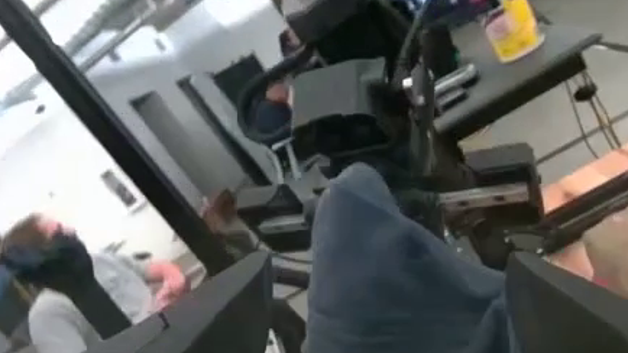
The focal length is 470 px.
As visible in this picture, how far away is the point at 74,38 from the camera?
4606mm

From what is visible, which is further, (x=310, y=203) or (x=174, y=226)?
(x=174, y=226)

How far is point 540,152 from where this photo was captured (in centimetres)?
279.6

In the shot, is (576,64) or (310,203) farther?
(576,64)

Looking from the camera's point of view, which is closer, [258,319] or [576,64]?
[258,319]

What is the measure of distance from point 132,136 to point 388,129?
0.522 m

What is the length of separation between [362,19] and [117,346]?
0.257 m

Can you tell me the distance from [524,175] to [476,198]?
2.9 cm

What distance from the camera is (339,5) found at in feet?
0.910

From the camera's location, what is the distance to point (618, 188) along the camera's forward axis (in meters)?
0.667

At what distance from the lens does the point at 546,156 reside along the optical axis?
107.01 inches

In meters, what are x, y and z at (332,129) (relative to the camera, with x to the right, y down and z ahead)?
(0.010, -0.026, 0.258)

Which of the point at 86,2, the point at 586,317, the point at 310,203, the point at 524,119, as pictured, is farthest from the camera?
the point at 86,2

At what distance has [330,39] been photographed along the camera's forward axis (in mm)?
292

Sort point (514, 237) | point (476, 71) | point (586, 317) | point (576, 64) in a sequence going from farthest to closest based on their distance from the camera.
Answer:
point (476, 71)
point (576, 64)
point (514, 237)
point (586, 317)

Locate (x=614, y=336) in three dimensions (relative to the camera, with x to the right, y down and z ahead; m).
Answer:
(0.045, 0.024, 0.066)

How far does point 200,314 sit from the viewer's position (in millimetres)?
73

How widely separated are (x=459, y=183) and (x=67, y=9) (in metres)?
5.139

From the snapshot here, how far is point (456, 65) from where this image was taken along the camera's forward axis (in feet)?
4.154

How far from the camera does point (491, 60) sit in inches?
44.80

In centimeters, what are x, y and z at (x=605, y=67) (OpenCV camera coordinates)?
(214.5, -80.5, 329.8)

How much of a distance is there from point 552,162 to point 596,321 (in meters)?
2.892

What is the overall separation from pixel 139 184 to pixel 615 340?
68.0 centimetres
